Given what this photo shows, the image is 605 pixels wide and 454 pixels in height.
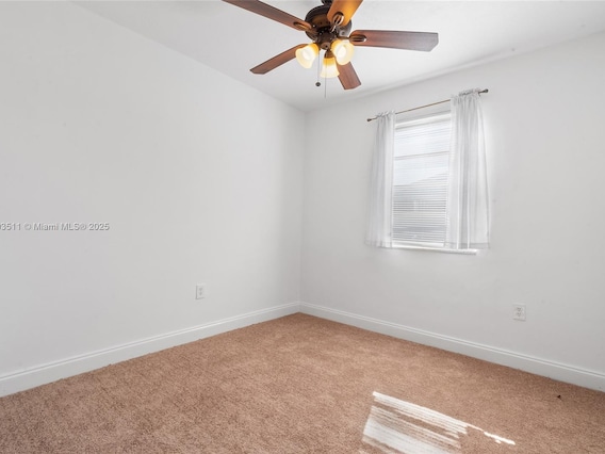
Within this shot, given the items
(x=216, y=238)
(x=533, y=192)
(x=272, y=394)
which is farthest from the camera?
(x=216, y=238)

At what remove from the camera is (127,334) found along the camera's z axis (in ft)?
8.11

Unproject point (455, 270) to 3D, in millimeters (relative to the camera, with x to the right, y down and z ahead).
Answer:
(1334, 376, 2713)

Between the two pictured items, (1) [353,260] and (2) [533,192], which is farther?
(1) [353,260]

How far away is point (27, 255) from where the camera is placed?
2.02 meters

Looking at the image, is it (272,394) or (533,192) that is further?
(533,192)

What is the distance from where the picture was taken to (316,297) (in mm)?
3771

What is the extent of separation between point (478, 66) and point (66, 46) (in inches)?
122

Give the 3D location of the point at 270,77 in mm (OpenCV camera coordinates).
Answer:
(-310, -1451, 3083)

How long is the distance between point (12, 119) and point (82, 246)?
86 centimetres

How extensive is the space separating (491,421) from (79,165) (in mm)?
3014

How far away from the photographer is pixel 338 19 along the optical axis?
1595 mm

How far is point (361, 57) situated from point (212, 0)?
1203 mm

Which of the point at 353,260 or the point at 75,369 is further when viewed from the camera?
the point at 353,260

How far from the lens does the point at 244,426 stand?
1.65 m

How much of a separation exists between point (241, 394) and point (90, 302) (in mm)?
1263

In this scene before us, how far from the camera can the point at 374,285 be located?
3.26 m

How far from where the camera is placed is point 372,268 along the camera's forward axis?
3.28 metres

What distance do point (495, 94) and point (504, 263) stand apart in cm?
138

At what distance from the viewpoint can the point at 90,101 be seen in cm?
226

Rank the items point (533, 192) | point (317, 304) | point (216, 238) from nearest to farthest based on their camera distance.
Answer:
point (533, 192) < point (216, 238) < point (317, 304)

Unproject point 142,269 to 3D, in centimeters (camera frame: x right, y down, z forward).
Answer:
(-127, 33, 256)

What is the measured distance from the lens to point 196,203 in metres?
2.90
